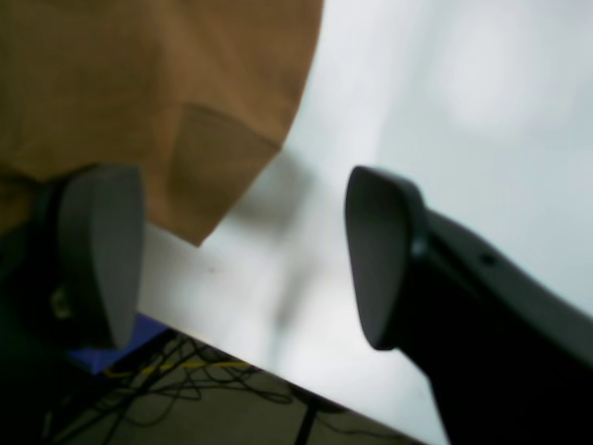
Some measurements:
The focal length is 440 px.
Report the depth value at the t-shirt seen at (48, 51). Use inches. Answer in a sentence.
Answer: The distance between the lens and the t-shirt seen at (48, 51) is 6.4 in.
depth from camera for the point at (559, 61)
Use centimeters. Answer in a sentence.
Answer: The point at (559, 61) appears at a camera distance of 18.5 cm.
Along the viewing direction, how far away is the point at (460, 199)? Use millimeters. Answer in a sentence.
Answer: The point at (460, 199) has a depth from the camera of 193 mm.
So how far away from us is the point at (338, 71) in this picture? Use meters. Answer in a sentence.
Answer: From where the picture was taken, the point at (338, 71) is about 0.187 m away.
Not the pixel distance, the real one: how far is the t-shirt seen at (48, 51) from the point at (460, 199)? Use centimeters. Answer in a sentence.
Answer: From the t-shirt seen at (48, 51) to the point at (460, 199) it is 17.9 cm.
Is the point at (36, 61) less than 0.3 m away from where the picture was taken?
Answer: Yes.
